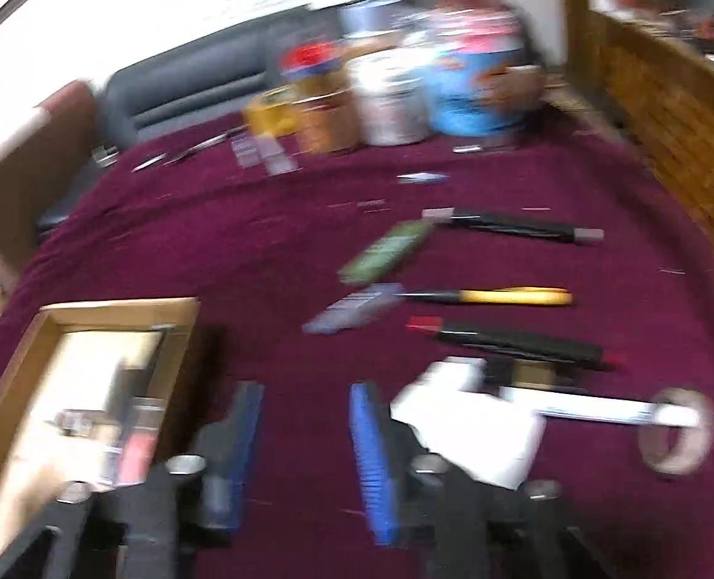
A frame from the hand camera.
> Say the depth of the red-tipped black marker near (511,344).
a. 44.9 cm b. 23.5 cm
b
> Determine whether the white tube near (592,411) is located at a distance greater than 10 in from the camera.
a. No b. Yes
a
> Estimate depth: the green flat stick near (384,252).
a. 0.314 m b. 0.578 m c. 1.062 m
a
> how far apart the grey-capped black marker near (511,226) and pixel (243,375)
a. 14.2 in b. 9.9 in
b
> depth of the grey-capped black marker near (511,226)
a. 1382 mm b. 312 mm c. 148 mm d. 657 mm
b
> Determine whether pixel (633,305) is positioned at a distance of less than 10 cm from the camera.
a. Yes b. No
b
